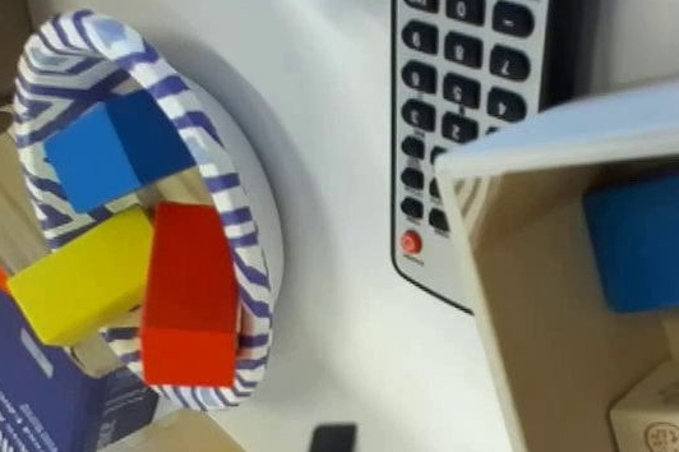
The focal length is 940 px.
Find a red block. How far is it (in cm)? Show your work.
Pixel: (188, 312)
Opposite edges: (188, 204), (188, 386)
Size in the image = 386 - 204 = 182 px
Real size ≈ 6.5 cm
Depth = focal length · real size / size in the image = 940 · 6.5 / 182 = 33.6 cm
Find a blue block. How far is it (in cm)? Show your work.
Pixel: (664, 257)
Opposite edges: (650, 180), (677, 306)
Size in the image = √((677 - 650)² + (306 - 180)²) = 129 px
Real size ≈ 2.9 cm
Depth = focal length · real size / size in the image = 940 · 2.9 / 129 = 21.1 cm
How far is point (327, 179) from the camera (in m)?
0.302
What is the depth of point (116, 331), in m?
0.401
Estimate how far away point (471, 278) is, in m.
0.196
